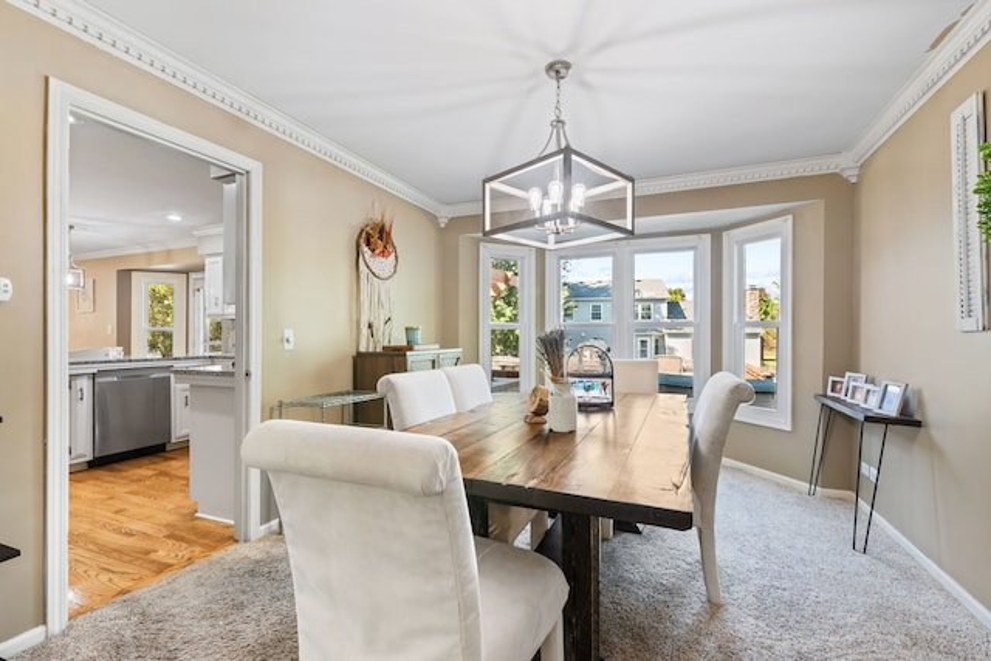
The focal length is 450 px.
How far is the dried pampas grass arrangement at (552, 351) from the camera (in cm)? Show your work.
Edges: (554, 328), (554, 381)
Physical size ≈ 21.1 cm
Size in pixels = 381 − 328 = 53 px
Depth = focal length × physical size ÷ size in pixels = 450 × 21.1 ÷ 53 = 179.2 cm
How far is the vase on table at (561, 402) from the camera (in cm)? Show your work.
Edges: (563, 378), (561, 433)
Physical size ≈ 22.2 cm
Size in pixels = √((563 − 561)² + (433 − 378)²) = 55 px
Depth = focal length × physical size ÷ size in pixels = 450 × 22.2 ÷ 55 = 181.6 cm
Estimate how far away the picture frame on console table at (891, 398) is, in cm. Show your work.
Edges: (895, 382), (887, 415)
Physical size ≈ 19.4 cm
Size in pixels = √((895 − 887)² + (415 − 382)²) = 34 px
Depth = focal length × physical size ÷ size in pixels = 450 × 19.4 ÷ 34 = 256.8 cm
